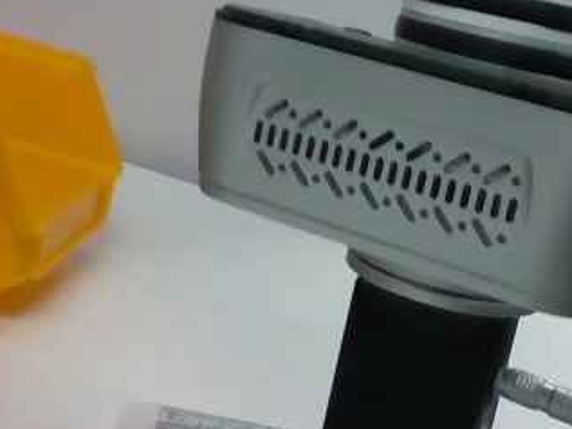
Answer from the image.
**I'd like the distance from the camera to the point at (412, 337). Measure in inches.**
10.6

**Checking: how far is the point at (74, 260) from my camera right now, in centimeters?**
67.6

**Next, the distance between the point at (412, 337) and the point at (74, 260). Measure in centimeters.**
43.6

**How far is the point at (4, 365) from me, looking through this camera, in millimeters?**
534

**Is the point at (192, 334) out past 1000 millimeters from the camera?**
Nope

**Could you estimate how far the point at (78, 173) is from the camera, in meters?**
0.659

